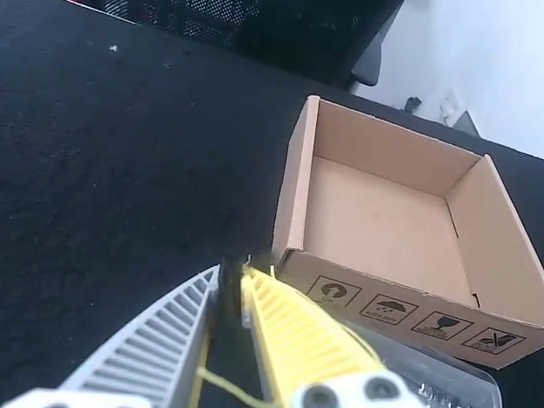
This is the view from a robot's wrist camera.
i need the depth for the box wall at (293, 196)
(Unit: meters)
0.223

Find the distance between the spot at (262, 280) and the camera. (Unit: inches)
4.9

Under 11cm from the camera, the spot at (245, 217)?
No.

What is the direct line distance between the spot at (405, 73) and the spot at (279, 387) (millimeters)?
1742

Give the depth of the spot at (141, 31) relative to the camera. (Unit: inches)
15.4

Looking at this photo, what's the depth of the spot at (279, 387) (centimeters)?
8.3

